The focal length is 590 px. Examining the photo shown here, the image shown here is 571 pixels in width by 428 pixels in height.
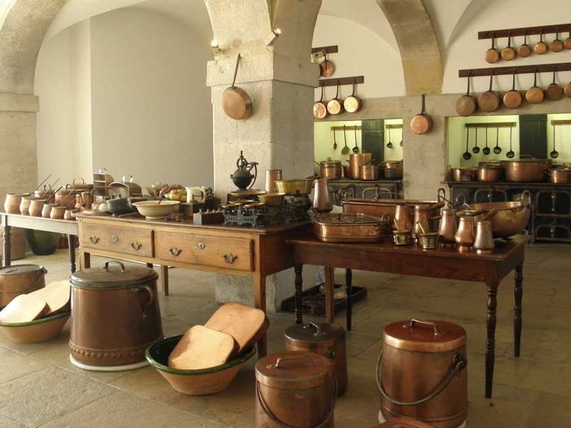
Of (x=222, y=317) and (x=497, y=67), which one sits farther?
(x=497, y=67)

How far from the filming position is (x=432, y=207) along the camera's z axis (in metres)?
3.52

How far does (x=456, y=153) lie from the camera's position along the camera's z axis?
32.7ft

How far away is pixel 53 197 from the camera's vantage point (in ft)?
19.5

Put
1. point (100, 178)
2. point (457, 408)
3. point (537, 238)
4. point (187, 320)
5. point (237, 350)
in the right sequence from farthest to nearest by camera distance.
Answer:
point (537, 238)
point (100, 178)
point (187, 320)
point (237, 350)
point (457, 408)

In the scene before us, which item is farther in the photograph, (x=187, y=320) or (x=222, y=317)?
(x=187, y=320)

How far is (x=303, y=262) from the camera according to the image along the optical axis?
12.5ft

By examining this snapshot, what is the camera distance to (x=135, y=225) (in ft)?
14.2

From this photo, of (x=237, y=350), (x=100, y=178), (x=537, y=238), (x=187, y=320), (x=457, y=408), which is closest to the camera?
(x=457, y=408)

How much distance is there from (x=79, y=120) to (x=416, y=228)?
7.18 metres

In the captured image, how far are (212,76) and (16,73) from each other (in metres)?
3.93

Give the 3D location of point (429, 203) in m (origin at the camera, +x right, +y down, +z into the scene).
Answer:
(0.96, -0.07, 3.92)

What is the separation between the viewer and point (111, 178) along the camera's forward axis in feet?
21.1

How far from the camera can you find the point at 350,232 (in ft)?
11.6

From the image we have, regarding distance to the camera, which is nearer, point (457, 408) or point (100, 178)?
point (457, 408)

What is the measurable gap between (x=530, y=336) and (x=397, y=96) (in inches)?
243

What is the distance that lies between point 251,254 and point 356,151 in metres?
7.42

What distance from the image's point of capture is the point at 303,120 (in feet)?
17.5

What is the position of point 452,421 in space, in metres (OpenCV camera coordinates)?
(0.81, 1.01, 2.85)

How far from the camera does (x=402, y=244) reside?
346 centimetres

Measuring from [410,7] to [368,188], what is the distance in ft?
9.60

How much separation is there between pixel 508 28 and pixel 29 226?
23.5ft

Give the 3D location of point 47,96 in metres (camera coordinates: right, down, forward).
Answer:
(-3.57, -1.76, 8.95)
